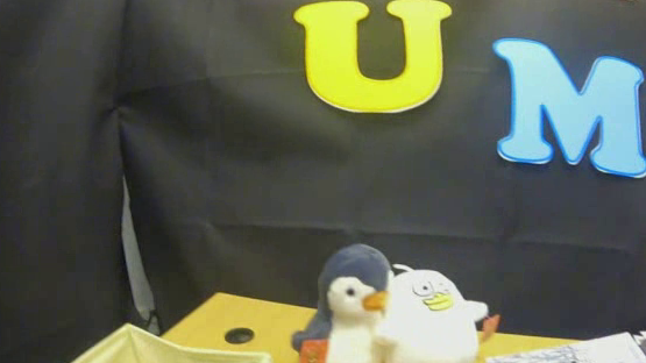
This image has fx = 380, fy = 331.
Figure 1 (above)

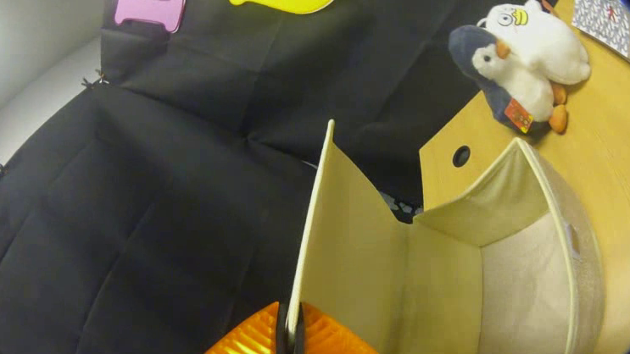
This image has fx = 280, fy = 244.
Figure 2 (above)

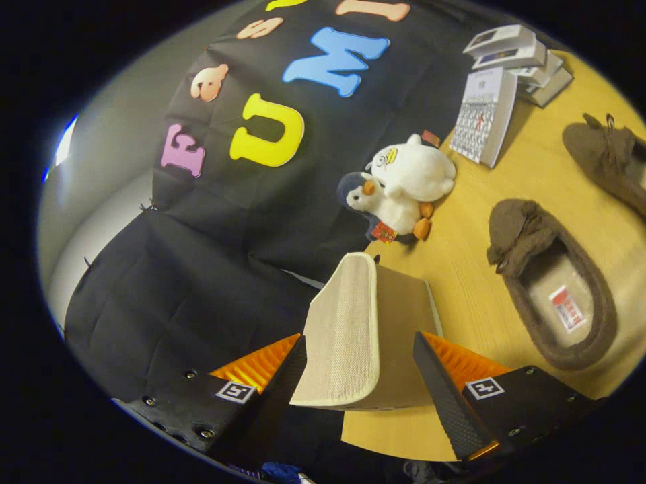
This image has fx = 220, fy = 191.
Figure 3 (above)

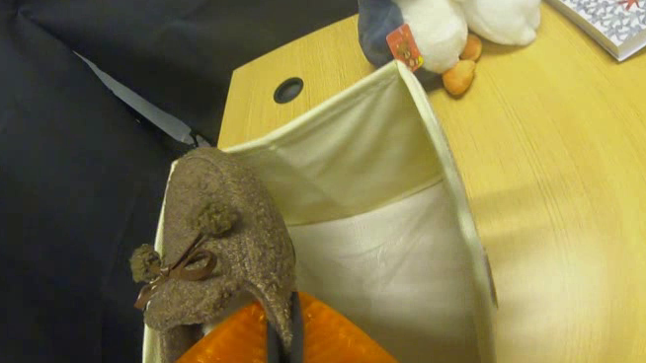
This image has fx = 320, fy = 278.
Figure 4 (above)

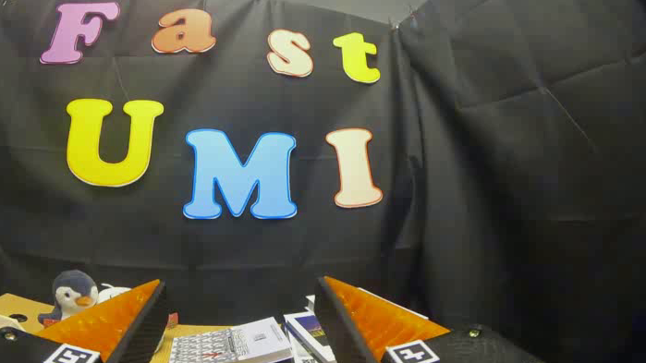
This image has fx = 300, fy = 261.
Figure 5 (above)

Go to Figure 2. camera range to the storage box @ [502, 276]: 31 centimeters.
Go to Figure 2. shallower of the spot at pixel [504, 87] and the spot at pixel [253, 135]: The spot at pixel [504, 87].
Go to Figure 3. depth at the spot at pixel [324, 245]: 101 centimeters.
